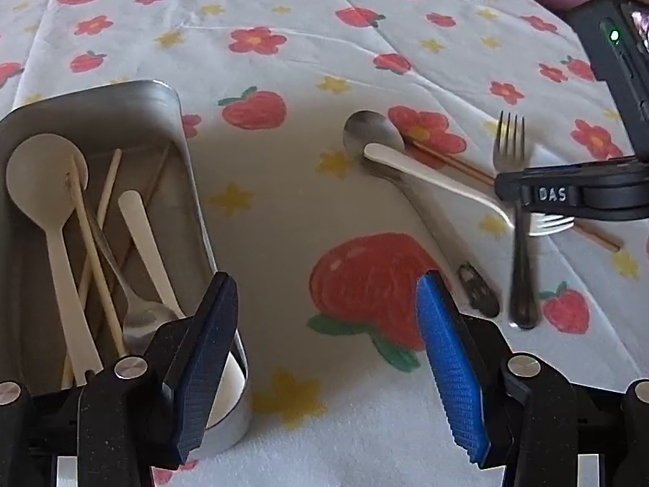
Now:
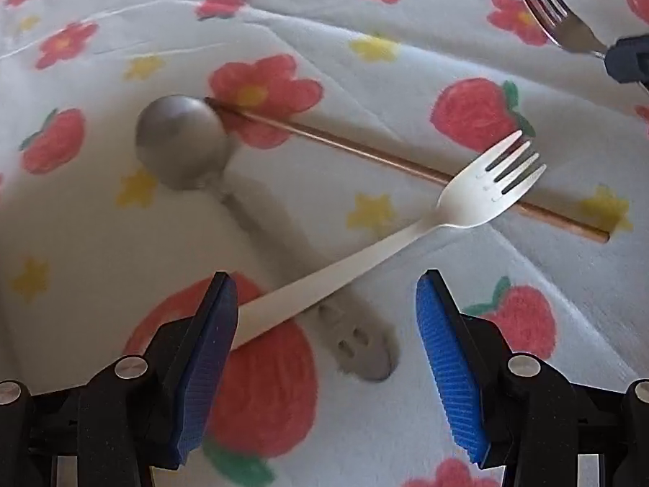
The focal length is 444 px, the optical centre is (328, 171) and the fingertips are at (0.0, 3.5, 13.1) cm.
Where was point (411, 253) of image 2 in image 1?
[513, 253]
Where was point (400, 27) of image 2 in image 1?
[516, 122]
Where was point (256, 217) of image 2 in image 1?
[427, 208]
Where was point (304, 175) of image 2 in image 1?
[453, 191]
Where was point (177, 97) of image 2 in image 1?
[377, 115]
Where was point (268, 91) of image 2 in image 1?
[430, 134]
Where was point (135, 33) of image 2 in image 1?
[322, 57]
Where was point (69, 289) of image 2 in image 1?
[272, 214]
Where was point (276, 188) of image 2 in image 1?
[437, 194]
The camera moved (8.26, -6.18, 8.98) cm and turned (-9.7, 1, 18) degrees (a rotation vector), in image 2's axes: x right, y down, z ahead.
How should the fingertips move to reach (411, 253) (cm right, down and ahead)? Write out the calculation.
In image 1: (513, 253)
Lens distortion: significant, but it mostly cancels in the depth
Without the rotation = (513, 253) rotated by (9.7, -1, -18) degrees = (507, 119)
Shift in y = 119 − 253 = -134 px
Pixels from centre = 119 − 171 = -52 px
Depth = (focal length × move down − pixels from centre × move ahead) ÷ shift = (444 × (-6.18) − (-52) × 8.98) ÷ (-134) = (-2743.92 − (-466.96)) ÷ (-134) = -2276.96 ÷ (-134) = 17.0 cm
Right of the camera = (x − centre x) × depth ÷ focal length = (411 − 328) × 17.0 ÷ 444 = 3.2 cm
Down from the camera = (y − centre y) × depth ÷ focal length = (253 − 171) × 17.0 ÷ 444 = 3.1 cm
Offset = (right, down, depth) − fingertips = (3.2, 3.1, 17.0) − (0.0, 3.5, 13.1) = (3.2, -0.4, 3.9) cm
Between the fingers? no
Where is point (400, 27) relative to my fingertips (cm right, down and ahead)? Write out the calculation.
In image 1: (516, 122)
Lens distortion: too large to triangulate
Estimated depth ≈ 25.2 cm
Right of the camera ≈ 4.3 cm
Down from the camera ≈ -8.5 cm
Offset = (right, down, depth) − fingertips = (4.3, -8.5, 25.2) − (0.0, 3.5, 13.1) = (4.3, -12.0, 12.1) cm
Between the fingers? no
